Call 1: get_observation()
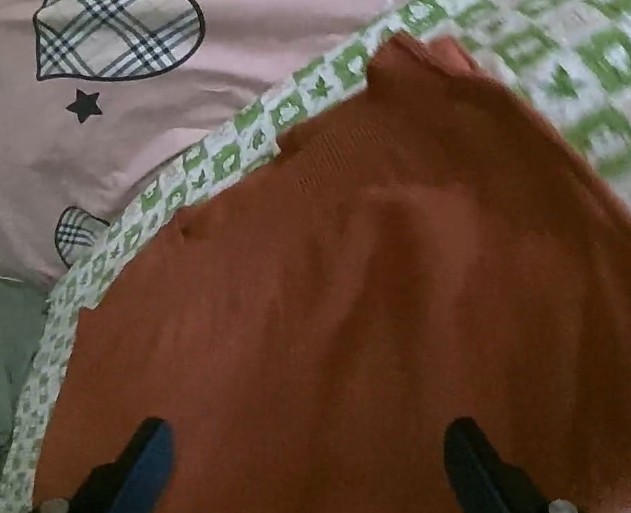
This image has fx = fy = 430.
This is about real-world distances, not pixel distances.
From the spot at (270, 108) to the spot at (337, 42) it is 10 centimetres.
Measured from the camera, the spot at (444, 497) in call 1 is 13 centimetres away.
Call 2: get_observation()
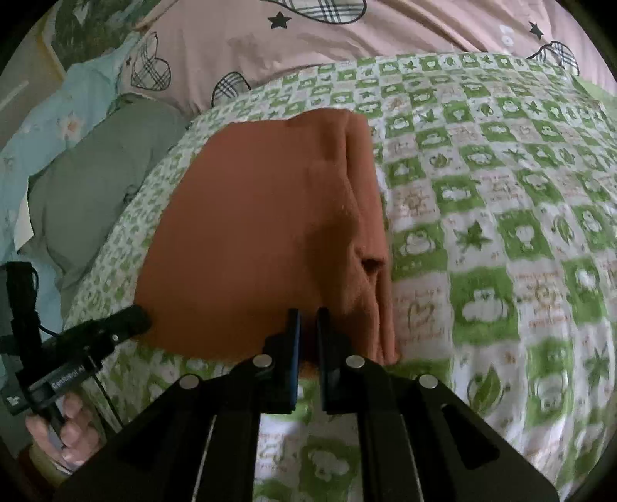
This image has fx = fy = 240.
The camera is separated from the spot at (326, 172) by 17 centimetres.
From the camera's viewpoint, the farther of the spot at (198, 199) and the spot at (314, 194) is the spot at (198, 199).
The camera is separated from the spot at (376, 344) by 10 centimetres.
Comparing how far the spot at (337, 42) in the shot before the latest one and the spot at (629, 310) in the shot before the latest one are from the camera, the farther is the spot at (337, 42) in the shot before the latest one.
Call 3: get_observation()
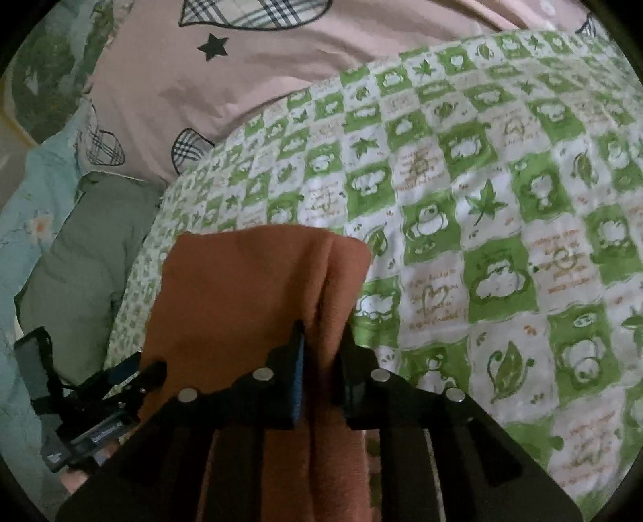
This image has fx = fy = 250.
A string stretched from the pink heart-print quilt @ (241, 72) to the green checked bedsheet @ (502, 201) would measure 35 centimetres.
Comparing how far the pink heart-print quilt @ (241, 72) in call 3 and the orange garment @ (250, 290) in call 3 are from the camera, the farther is the pink heart-print quilt.
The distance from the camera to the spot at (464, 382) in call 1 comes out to 15 centimetres.
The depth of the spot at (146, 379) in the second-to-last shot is 16 centimetres.
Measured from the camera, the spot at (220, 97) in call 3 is 29 centimetres away.
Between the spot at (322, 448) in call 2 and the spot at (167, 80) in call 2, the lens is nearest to the spot at (322, 448) in call 2.
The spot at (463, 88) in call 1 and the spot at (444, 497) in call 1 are 20 centimetres apart.
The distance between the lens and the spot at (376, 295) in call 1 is 20 centimetres.
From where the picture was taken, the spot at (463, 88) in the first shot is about 21 centimetres away.
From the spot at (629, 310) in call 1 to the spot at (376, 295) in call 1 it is 12 centimetres.
